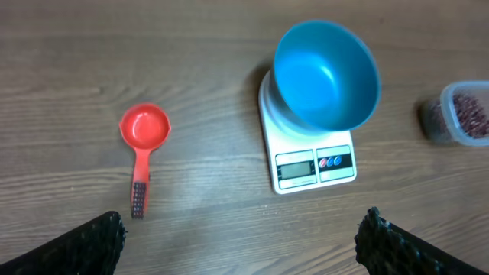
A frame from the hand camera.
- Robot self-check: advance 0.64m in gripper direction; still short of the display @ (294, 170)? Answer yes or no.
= No.
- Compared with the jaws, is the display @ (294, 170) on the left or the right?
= right
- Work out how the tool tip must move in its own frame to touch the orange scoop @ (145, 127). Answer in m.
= left: 0.143, down: 0.070, forward: 0.254
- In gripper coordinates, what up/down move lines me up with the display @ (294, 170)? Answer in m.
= down: 0.147
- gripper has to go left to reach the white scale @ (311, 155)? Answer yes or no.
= No.
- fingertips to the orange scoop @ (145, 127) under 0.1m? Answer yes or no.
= No.
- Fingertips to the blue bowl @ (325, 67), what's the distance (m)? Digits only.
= 0.379
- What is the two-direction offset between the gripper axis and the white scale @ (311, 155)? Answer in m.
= right: 0.107, down: 0.131
